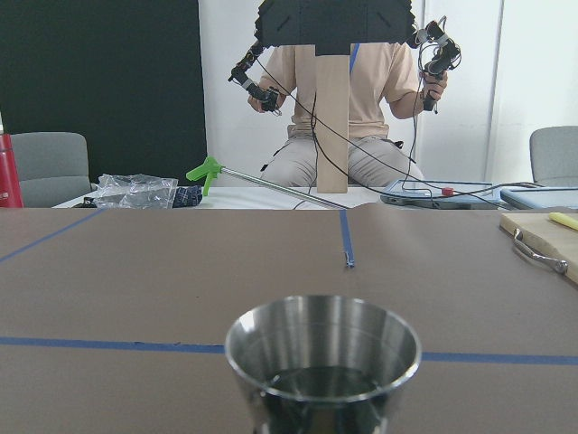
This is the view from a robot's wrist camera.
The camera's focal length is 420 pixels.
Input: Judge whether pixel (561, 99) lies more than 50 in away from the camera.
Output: Yes
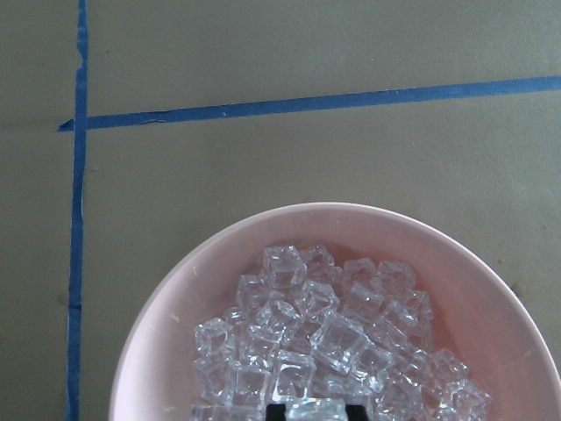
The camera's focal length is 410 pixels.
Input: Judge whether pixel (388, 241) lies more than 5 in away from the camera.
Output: Yes
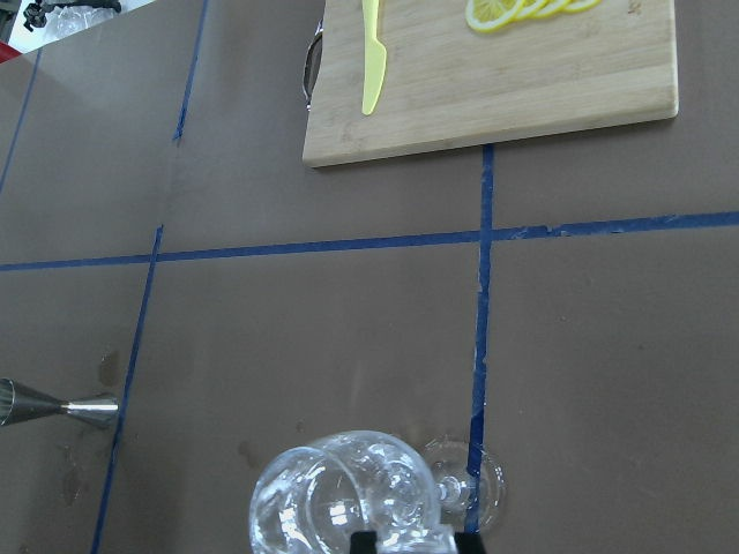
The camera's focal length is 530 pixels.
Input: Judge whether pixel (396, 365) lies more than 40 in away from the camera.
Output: No
